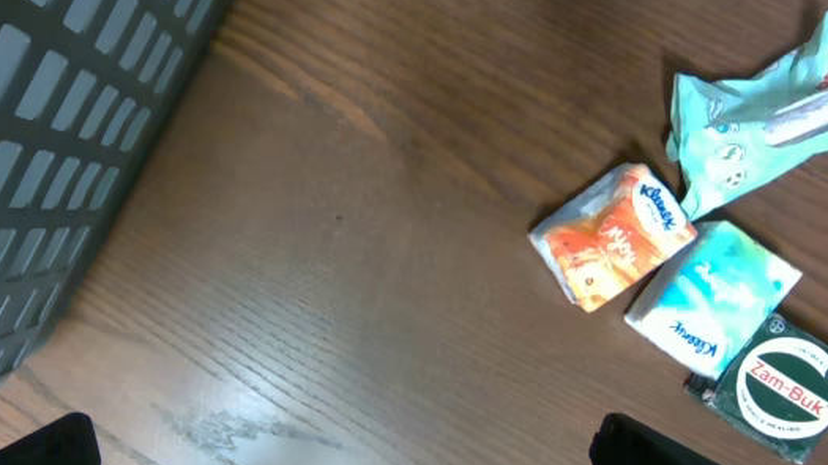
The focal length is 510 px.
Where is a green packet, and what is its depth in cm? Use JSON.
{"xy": [775, 398], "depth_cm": 27.7}
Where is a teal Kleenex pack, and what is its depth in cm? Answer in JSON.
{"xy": [712, 295], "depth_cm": 27.3}
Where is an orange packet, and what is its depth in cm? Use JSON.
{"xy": [622, 229], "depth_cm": 27.2}
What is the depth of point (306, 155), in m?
0.32
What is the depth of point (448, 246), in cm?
31.1
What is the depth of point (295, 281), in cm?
31.8
